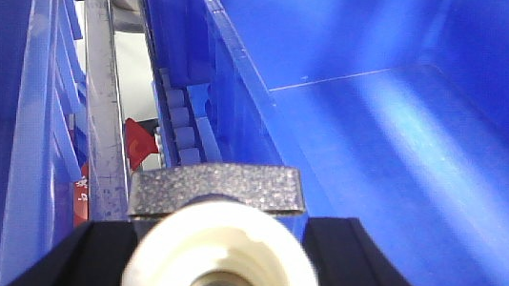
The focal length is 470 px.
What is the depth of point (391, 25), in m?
0.56
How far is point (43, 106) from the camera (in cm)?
29.9
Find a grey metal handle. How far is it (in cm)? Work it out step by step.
Position in the image: (215, 192)
Endpoints: (130, 193), (301, 187)
Span in pixels = √((301 − 130)² + (193 − 187)²) = 171 px
Real span ≈ 3.8 cm
Distance from the camera = focal length × real span ÷ span in pixels = 470 × 3.8 ÷ 171 = 10.4 cm
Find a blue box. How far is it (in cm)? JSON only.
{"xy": [376, 127], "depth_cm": 52.6}
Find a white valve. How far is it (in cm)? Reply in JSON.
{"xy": [221, 241], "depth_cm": 9.1}
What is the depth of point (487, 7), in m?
0.52
